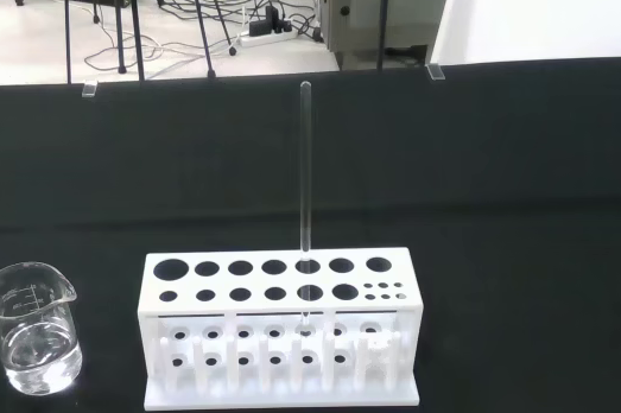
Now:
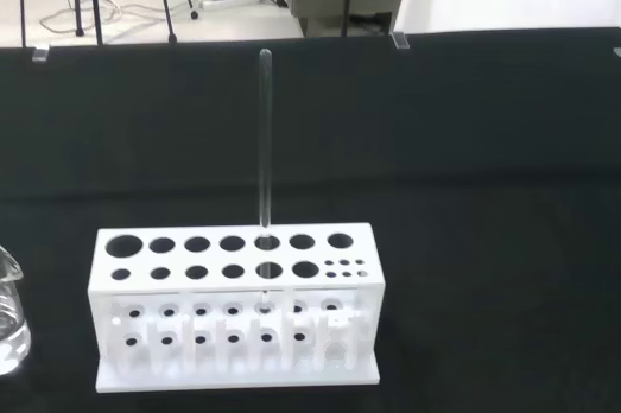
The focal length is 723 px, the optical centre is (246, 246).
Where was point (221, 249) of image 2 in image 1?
[263, 272]
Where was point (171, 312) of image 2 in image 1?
[215, 334]
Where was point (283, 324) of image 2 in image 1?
[323, 346]
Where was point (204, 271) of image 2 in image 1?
[247, 293]
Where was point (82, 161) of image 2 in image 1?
[129, 191]
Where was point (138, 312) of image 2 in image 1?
[183, 334]
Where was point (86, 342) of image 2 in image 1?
[134, 362]
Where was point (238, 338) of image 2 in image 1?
[279, 360]
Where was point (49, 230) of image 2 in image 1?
[98, 256]
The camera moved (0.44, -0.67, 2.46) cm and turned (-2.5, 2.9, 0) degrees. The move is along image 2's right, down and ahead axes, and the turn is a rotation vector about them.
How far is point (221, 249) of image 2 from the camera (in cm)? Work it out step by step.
Match in image 1: (263, 272)
Lens distortion: small
Corrected for the turn = (263, 272) rotated by (2.5, -2.9, 0) degrees = (226, 240)
Disparity in y = 240 − 249 = -9 px, too small to triangulate
Depth ≈ 58.4 cm
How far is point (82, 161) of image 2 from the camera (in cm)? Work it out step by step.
Match in image 1: (129, 191)
Lens distortion: small
Corrected for the turn = (129, 191) rotated by (2.5, -2.9, 0) degrees = (91, 158)
Disparity in x = 91 − 82 = 9 px, too small to triangulate
Depth ≈ 81.7 cm
